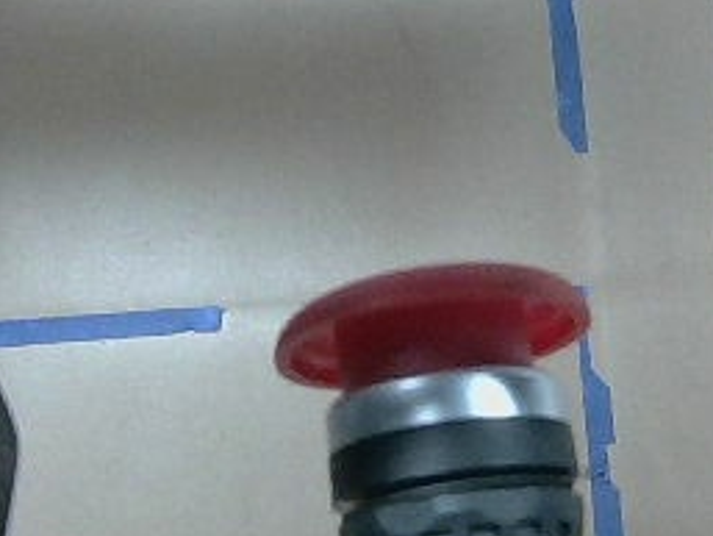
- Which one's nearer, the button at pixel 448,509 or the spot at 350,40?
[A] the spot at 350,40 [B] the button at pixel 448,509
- [B]
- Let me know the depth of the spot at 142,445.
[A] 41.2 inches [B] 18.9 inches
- [B]
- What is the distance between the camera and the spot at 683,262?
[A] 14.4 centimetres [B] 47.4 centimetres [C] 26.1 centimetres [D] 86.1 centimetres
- [B]
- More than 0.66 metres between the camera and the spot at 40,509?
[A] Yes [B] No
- [B]
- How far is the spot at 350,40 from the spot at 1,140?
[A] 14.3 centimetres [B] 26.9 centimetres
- [A]
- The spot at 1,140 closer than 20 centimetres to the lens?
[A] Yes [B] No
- [B]
